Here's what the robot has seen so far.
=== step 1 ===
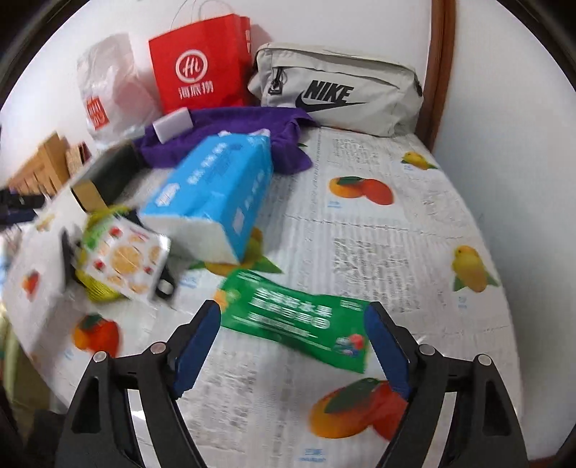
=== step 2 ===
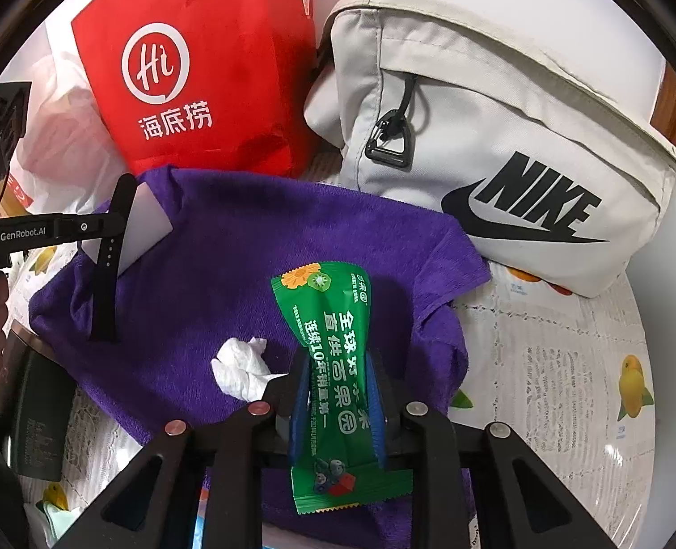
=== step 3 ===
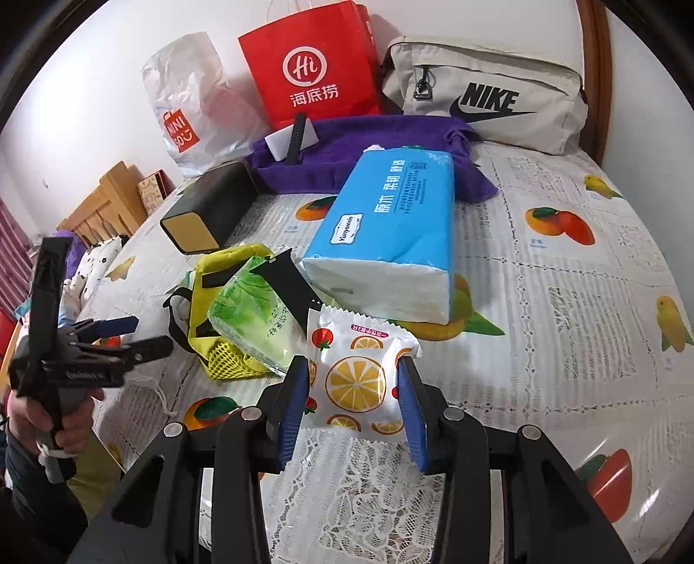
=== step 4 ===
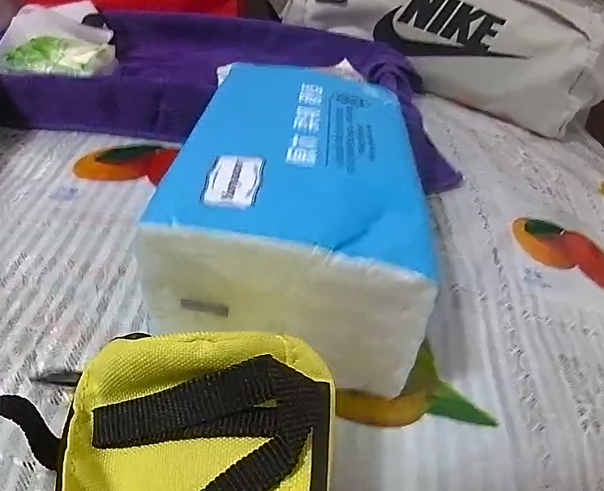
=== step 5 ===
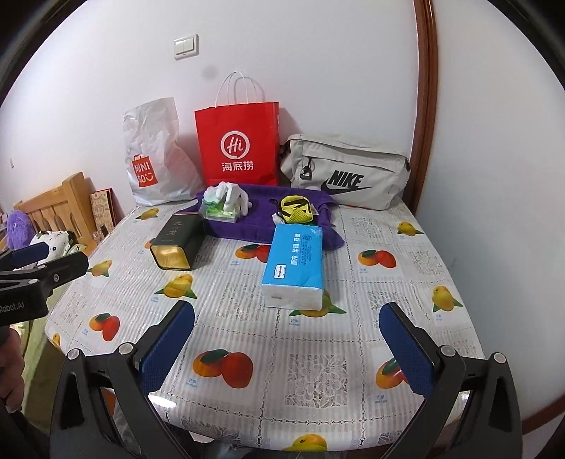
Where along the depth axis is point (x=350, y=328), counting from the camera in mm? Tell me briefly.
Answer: Somewhere near 296 mm.
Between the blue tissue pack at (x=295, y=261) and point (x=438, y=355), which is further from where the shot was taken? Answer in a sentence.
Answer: The blue tissue pack at (x=295, y=261) is deeper.
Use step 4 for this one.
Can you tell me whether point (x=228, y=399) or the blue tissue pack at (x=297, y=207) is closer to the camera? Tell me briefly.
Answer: Point (x=228, y=399), by the look of it.
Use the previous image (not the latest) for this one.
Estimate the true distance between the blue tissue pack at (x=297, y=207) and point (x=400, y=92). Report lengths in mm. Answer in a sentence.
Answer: The distance is about 231 mm.
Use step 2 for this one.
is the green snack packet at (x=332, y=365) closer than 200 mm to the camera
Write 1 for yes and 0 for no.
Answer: 1
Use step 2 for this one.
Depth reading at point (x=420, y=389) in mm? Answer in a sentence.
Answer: It's about 130 mm away.
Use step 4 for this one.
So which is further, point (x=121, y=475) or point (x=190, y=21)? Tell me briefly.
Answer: Looks like point (x=190, y=21).
